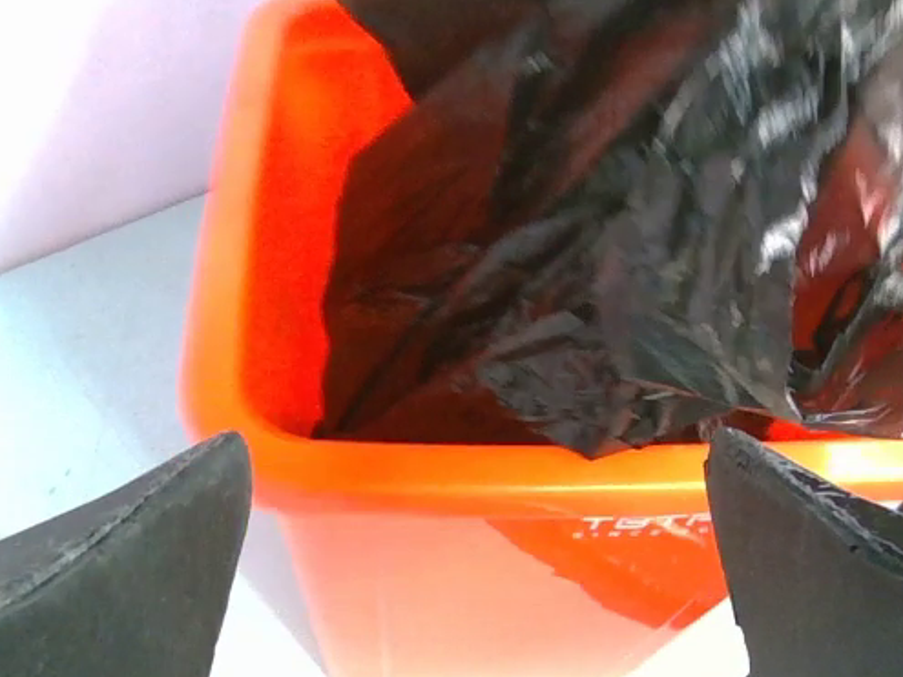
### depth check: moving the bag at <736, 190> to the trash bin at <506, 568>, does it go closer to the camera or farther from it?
farther

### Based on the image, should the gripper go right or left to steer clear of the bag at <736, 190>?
left

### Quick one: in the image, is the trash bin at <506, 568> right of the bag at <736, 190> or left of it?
left

